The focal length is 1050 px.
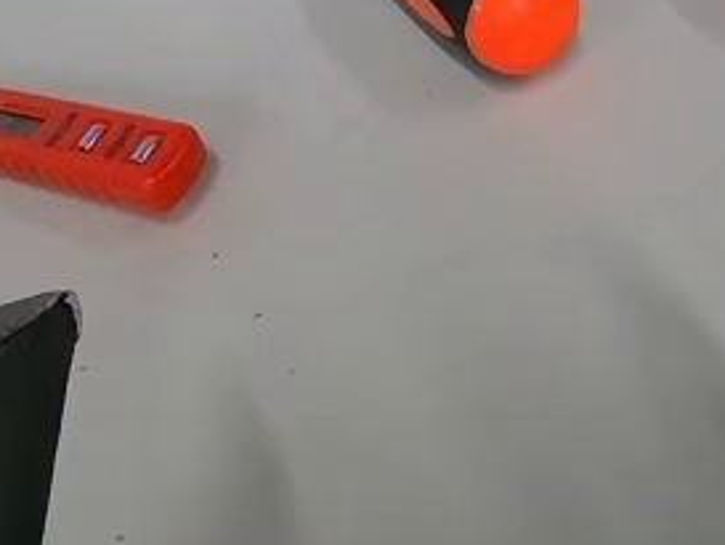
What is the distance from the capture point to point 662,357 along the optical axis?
5.76 inches

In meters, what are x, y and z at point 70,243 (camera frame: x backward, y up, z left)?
(-0.185, 0.005, 0.052)

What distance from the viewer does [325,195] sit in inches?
6.97

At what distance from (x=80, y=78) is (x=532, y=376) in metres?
0.113

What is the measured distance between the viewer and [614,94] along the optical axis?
0.176 m

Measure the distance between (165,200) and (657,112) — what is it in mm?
84

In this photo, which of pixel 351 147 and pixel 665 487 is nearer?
pixel 665 487

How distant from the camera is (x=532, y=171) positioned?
174mm

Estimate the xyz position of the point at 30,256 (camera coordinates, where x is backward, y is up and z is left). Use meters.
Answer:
(-0.184, 0.003, 0.058)

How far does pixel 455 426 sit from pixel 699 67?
3.02 inches

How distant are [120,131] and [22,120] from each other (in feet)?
0.074

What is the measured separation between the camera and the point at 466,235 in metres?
0.166

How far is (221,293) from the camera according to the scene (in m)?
0.171

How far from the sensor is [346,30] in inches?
7.82

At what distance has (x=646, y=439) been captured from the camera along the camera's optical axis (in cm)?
14.0

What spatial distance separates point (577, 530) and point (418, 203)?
60mm

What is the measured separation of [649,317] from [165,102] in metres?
0.099

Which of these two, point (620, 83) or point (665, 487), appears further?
point (620, 83)

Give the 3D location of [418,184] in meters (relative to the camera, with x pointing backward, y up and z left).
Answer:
(-0.173, 0.014, -0.009)

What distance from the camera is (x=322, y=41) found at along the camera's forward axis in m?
0.199
